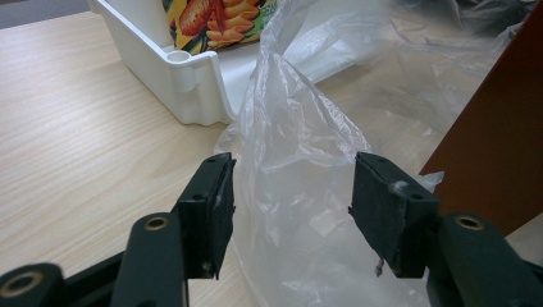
The white tray seen at [186, 77] lies at roughly 20.2 centimetres from the camera.
The image puts pixel [418, 257] at a depth of 7.5 centimetres.
The distance from the camera to pixel [181, 172] comes out to 22.9 centimetres.
